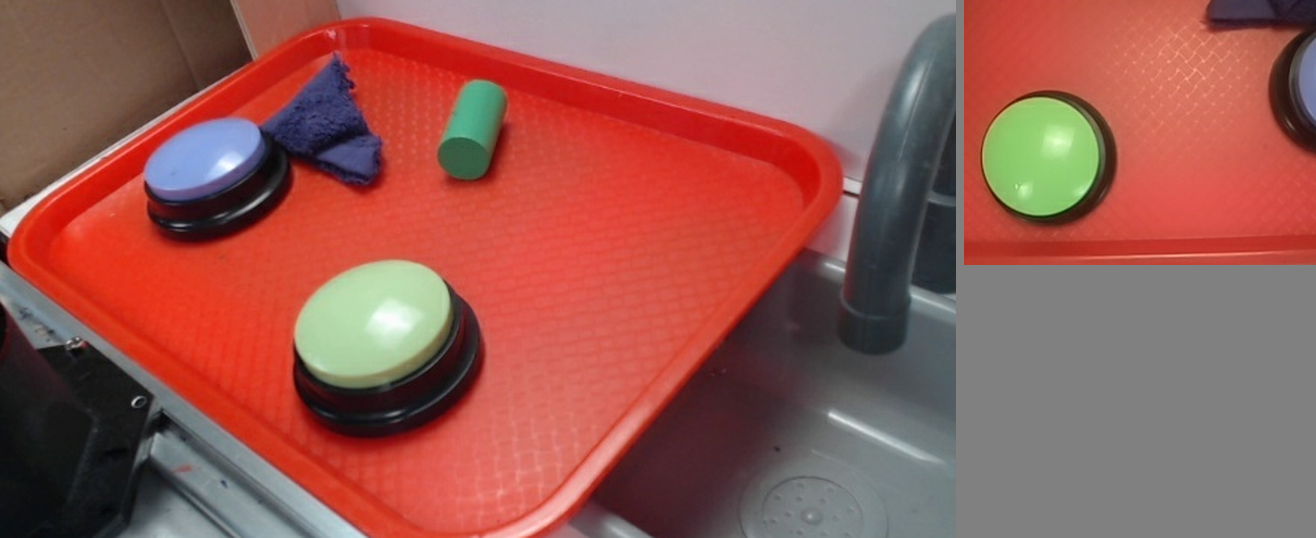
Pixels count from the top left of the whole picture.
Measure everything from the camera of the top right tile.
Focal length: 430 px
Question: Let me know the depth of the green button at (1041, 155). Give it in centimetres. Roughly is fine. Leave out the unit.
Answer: 25

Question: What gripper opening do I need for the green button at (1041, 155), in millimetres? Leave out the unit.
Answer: 71

